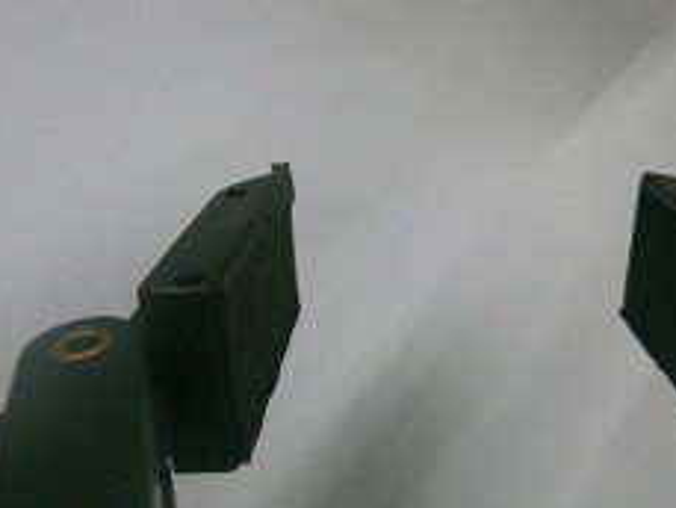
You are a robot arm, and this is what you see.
How much is the distance from pixel (461, 311) to pixel (529, 134)? Report lengths in inches. No need to be exact. Reply in plain English.

Estimated: 3 inches.

How much is the distance from pixel (429, 423) to pixel (237, 125)? Report lengths in inches. No need to be exact. Reply in plain English.

Estimated: 4 inches.

How much is the distance from pixel (379, 468) to pixel (199, 432)? Report lengths in inches. No need to be exact. Reply in plain English.

Estimated: 3 inches.

Could you figure out which of pixel (529, 134) and pixel (429, 423) is farther away? Reply in plain English.

Pixel (529, 134) lies farther out.

Depth-wise, which is further back, pixel (379, 468) or pixel (199, 432)? Reply in plain English.

Probably pixel (379, 468).

